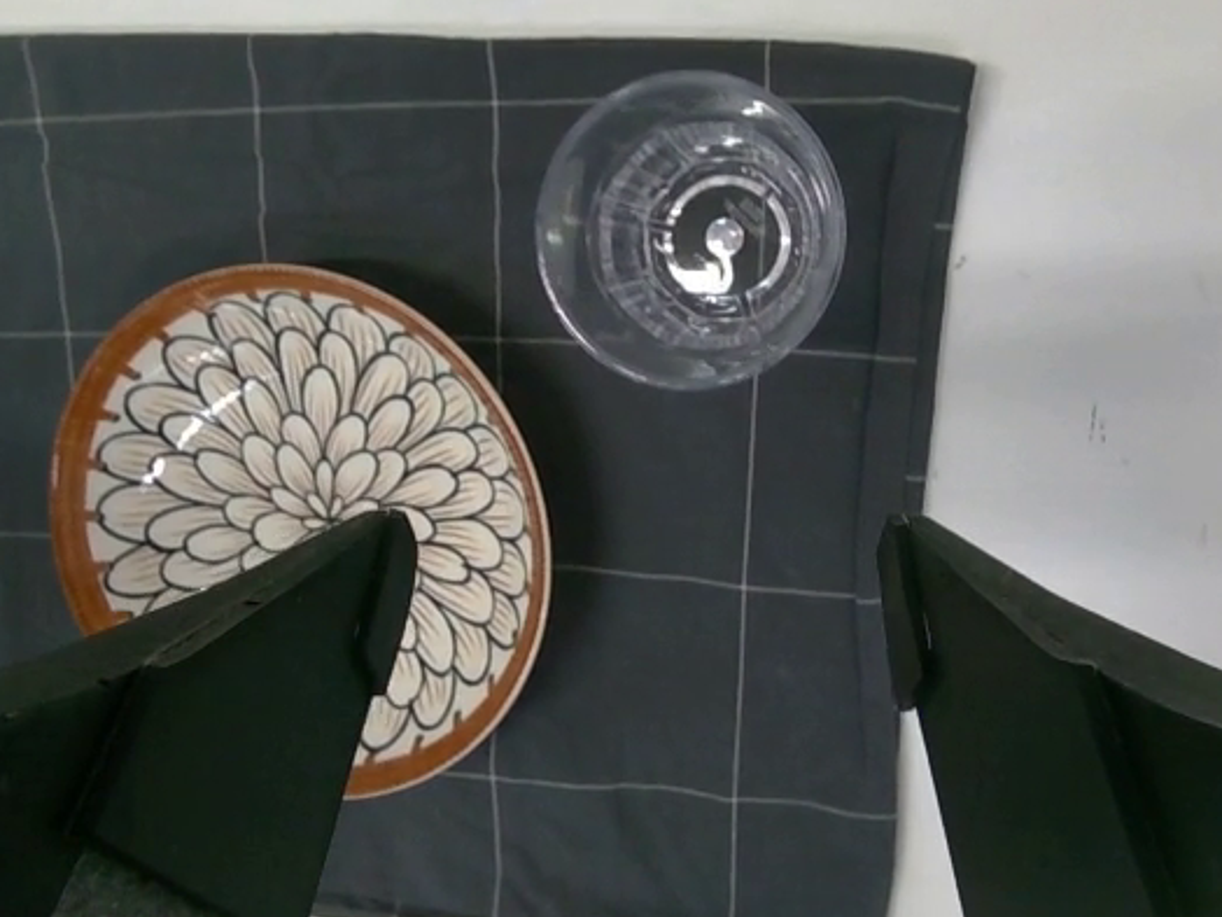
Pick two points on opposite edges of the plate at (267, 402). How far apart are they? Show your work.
Physical size ≈ 20.1 cm
Edge pixels: (84, 368), (536, 648)
Size in pixels = sqrt((536 - 84)^2 + (648 - 368)^2) = 532 px
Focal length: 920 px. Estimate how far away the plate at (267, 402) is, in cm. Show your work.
Distance from the camera = focal length * physical size / size in pixels = 920 * 20.1 / 532 = 34.8 cm
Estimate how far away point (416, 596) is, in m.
0.37
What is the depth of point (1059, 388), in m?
0.32
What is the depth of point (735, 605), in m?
0.35
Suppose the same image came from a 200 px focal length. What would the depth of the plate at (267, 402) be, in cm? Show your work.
Distance from the camera = focal length * physical size / size in pixels = 200 * 20.1 / 532 = 7.6 cm
